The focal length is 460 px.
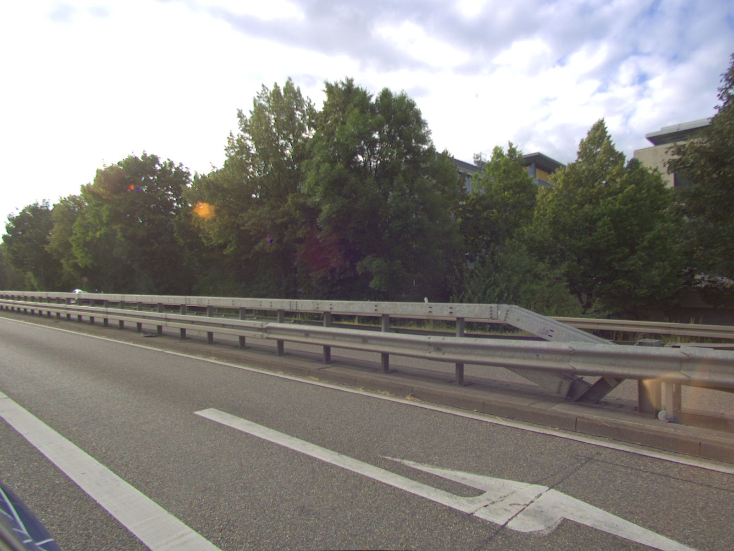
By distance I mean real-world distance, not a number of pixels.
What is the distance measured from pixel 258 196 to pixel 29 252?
4408cm

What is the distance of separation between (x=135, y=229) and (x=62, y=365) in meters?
33.9

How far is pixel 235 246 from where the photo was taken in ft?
90.1

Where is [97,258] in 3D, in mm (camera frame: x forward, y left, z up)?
(42771, 25090, 1550)

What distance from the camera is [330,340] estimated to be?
290 inches

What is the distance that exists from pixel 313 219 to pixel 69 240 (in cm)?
3041

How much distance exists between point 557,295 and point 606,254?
667cm

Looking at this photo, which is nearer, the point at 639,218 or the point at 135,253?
the point at 639,218

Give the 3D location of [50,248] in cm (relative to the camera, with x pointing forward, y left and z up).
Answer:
(5845, 4025, 337)

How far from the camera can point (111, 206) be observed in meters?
41.4

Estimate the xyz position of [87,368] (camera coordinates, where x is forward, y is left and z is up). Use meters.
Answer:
(8.13, 4.94, -1.59)

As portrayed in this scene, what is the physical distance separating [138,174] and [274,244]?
939 inches

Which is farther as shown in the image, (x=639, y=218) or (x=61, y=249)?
(x=61, y=249)

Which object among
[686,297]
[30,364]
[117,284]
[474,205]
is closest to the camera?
[30,364]

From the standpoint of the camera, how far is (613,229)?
22097 millimetres

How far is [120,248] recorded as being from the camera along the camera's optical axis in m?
41.1

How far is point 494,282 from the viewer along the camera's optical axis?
753 inches

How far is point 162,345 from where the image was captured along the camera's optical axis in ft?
34.6

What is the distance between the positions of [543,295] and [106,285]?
45.6m

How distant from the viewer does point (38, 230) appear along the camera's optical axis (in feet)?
199

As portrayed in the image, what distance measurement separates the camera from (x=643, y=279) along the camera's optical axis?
869 inches

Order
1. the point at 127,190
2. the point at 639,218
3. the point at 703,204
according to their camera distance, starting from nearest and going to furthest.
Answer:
the point at 703,204, the point at 639,218, the point at 127,190

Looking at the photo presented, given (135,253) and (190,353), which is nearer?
(190,353)
